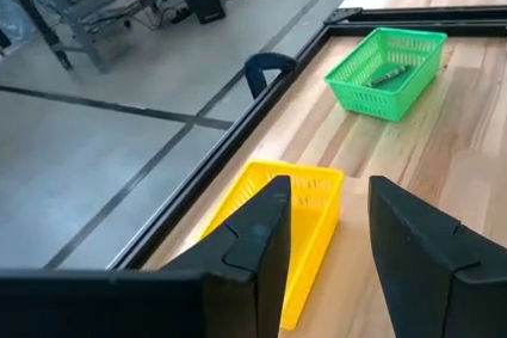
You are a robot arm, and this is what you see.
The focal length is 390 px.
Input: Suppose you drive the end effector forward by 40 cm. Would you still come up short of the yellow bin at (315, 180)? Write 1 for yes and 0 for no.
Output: 0
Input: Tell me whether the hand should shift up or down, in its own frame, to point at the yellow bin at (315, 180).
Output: down
